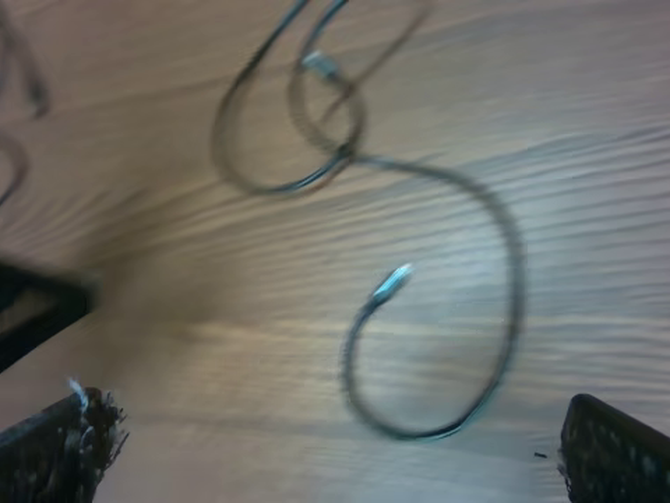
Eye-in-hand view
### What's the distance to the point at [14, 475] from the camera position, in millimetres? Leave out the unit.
67

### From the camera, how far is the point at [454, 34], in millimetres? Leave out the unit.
341

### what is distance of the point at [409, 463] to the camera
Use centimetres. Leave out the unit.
31.3

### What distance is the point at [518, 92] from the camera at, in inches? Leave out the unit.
12.6

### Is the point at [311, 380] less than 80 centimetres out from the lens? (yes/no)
yes

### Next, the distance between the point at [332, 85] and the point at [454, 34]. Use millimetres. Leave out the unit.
101

